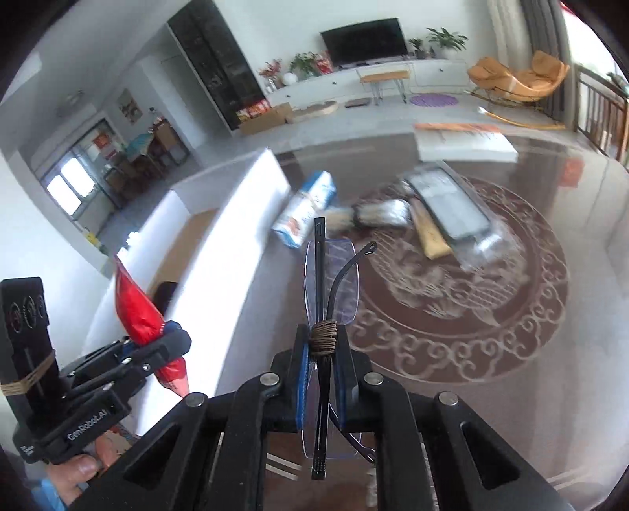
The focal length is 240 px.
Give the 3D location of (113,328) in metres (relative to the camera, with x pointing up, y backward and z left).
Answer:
(-0.114, -0.336, 0.399)

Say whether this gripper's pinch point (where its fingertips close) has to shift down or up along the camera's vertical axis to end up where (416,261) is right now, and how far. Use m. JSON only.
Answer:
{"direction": "up", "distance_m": 0.046}

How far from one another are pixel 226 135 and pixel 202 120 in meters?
1.06

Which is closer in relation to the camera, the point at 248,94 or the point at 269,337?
the point at 269,337

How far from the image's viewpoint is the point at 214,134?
145.20 inches

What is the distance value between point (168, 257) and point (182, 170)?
11.270ft

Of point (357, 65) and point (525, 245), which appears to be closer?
point (525, 245)

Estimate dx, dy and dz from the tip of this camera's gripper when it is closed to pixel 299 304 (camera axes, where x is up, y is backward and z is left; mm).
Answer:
(-7, -172, 24)

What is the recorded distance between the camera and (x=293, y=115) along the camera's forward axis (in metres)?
2.34

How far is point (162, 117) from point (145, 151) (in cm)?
78.4

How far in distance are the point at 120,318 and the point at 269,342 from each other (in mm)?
182

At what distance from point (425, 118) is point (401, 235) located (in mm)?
1828

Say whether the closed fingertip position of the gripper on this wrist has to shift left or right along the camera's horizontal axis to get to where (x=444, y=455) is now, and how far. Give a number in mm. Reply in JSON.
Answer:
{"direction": "right", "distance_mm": 34}

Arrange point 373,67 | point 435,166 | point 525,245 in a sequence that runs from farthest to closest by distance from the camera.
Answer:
point 373,67 > point 435,166 > point 525,245

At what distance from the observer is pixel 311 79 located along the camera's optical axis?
2106mm

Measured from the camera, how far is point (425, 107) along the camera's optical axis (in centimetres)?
164.0

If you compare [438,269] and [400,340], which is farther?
[438,269]

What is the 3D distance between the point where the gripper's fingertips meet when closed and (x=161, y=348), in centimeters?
11.0

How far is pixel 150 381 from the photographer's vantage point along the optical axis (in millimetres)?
181

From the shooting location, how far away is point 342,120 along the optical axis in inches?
76.35

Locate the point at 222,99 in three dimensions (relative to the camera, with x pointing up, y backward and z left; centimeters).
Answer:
(235.7, -254.5, 132.3)

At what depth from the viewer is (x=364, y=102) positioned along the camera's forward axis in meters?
2.04

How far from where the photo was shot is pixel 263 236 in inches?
15.40

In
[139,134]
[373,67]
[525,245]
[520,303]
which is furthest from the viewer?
[139,134]

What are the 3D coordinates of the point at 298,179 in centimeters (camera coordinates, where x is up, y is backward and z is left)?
(19.0, -48.5, 4.1)

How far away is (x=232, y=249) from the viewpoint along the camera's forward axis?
12.51 inches

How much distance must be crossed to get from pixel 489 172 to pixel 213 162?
2954 millimetres
